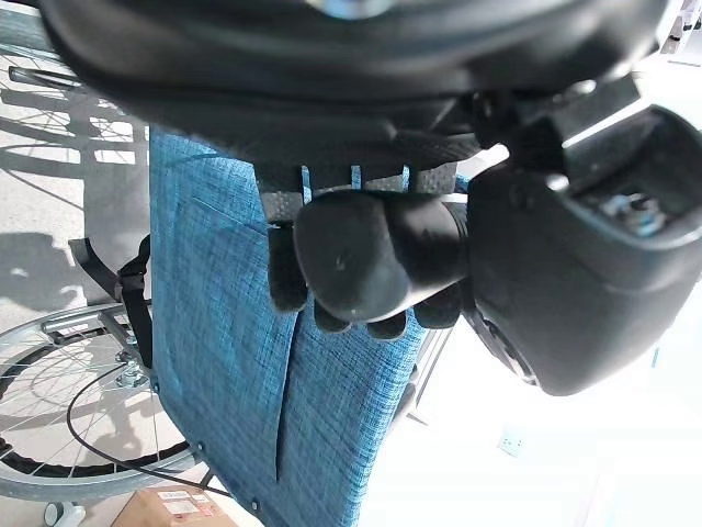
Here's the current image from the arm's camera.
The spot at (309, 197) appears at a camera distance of 0.132 metres.
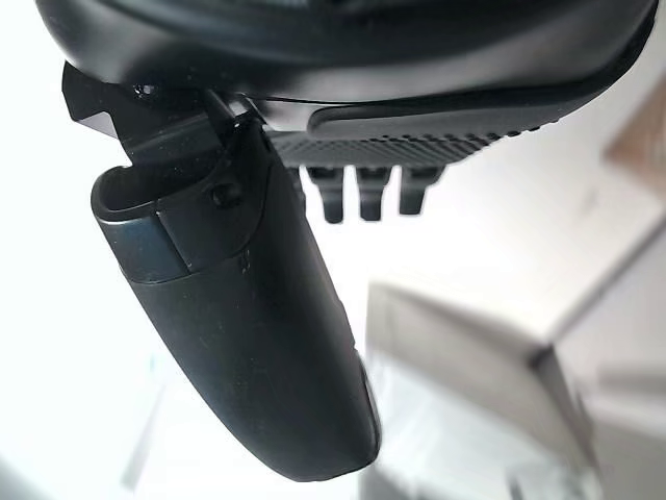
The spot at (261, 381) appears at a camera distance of 0.063 metres.
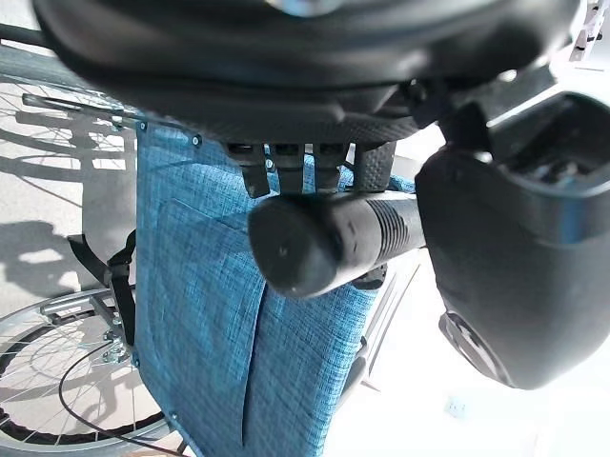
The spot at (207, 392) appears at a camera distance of 0.374 metres.
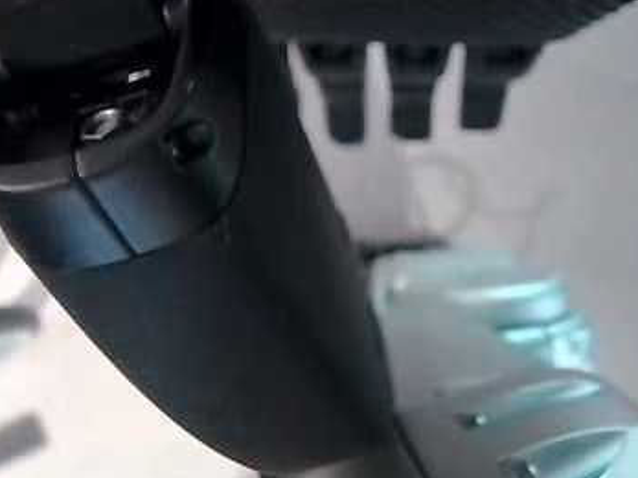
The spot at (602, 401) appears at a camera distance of 0.188 metres.
